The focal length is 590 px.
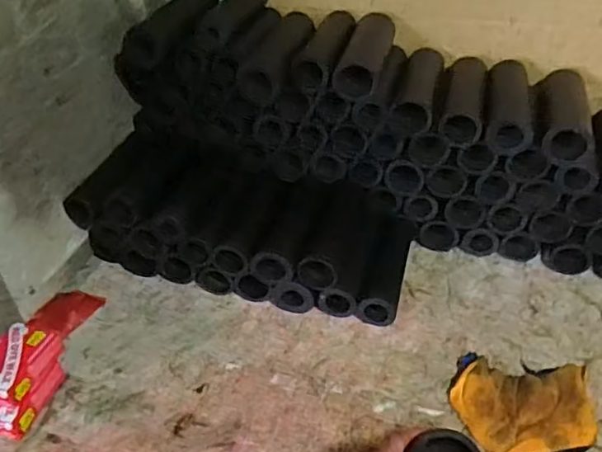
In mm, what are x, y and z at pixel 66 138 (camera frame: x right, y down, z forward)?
(-314, -116, 786)

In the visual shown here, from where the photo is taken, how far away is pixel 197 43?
0.789 metres

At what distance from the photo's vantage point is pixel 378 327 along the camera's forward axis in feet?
2.495

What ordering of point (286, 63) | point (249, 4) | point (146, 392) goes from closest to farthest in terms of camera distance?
point (146, 392) < point (286, 63) < point (249, 4)

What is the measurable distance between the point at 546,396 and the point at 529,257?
0.797ft

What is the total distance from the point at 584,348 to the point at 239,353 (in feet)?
1.398

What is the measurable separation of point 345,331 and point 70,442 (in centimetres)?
34.5

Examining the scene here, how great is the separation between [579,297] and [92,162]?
2.310 feet

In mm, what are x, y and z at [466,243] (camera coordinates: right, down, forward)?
(241, 26, 857)

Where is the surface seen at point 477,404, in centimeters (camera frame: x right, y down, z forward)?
(19.4, 19.6, 64.6)

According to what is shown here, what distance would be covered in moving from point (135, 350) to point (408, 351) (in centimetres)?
34.2

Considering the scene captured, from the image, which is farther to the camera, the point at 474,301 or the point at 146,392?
the point at 474,301

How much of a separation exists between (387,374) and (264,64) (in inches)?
16.16

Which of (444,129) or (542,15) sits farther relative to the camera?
(542,15)

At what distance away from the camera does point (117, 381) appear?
70.3 cm

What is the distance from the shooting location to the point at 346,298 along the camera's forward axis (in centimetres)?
75.9

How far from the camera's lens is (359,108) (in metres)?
0.779

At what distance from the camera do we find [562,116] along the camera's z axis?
73.9 cm

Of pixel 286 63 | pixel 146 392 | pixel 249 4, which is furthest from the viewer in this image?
pixel 249 4

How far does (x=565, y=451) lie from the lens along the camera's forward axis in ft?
1.986

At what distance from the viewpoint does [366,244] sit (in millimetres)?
811

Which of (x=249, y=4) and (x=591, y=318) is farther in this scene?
(x=249, y=4)

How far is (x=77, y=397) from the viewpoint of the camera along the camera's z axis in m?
0.678
